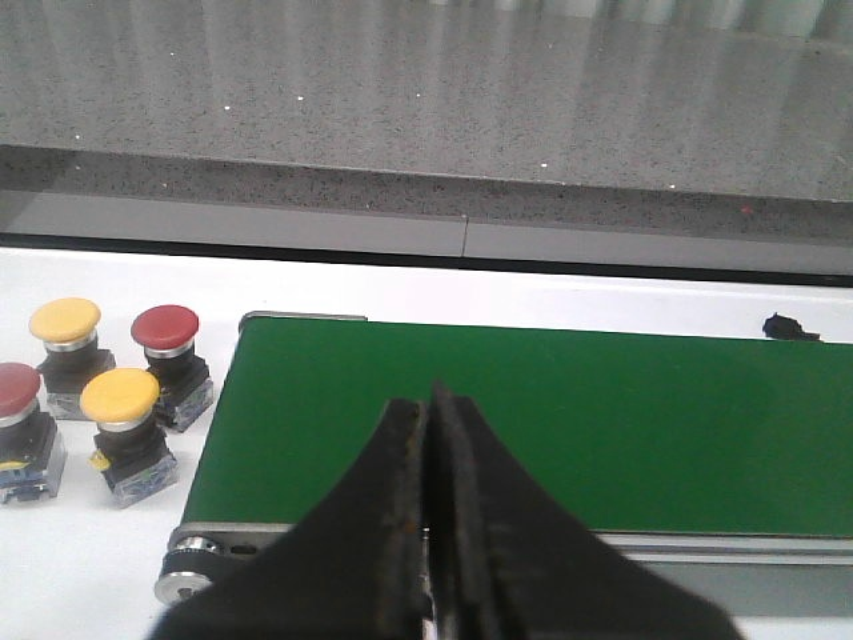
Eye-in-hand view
The breadth of the red button seen at column 164, row 327 is about 1.5 inches.
From where the picture was taken, the yellow mushroom-head push button seen at column 135, row 460 is about 14.4 inches away.
In camera coordinates, the red button seen at column 164, row 327 has a depth of 15.4 inches.
